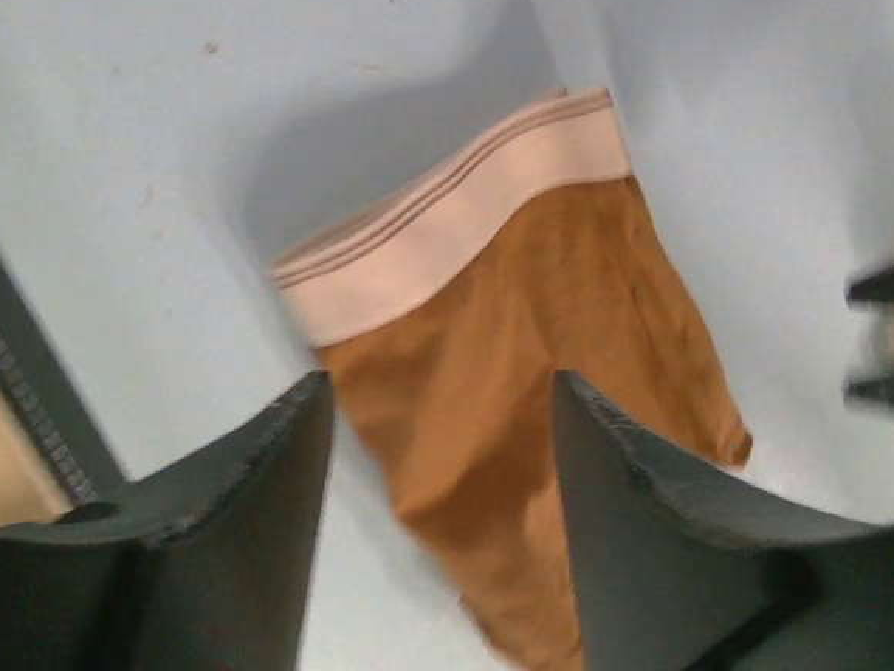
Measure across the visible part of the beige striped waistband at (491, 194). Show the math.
Real span ≈ 15.8 cm
Endpoints: (295, 314), (616, 118)
Span in pixels = √((616 − 295)² + (314 − 118)²) = 376 px
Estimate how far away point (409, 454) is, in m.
0.268
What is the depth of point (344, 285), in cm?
24.5
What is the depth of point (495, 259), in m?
0.273
